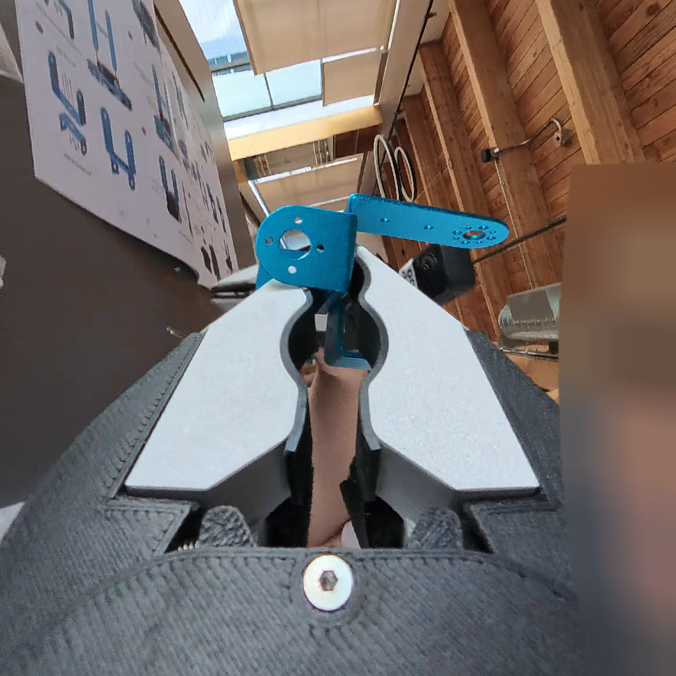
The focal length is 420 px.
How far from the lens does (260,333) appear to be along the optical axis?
3.77 inches

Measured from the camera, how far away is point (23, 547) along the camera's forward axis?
0.203ft

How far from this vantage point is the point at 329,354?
0.454ft

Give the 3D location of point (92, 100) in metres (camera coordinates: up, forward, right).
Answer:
(0.144, 0.241, -0.148)

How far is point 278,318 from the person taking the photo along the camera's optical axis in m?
0.10

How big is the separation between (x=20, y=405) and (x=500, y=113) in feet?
14.90

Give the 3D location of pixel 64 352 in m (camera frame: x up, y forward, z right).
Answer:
(-0.005, 0.177, -0.113)

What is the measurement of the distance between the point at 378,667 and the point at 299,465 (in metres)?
0.03

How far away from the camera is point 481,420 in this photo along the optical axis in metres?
0.08

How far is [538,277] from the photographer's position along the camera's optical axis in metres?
3.83

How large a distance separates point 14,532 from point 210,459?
0.089 feet

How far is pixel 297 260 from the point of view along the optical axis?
12.0 cm

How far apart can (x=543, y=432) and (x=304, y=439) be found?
0.04 metres

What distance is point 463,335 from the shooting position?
94 millimetres

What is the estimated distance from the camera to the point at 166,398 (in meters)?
0.08

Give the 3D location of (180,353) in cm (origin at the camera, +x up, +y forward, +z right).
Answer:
(-0.3, 9.1, -3.3)
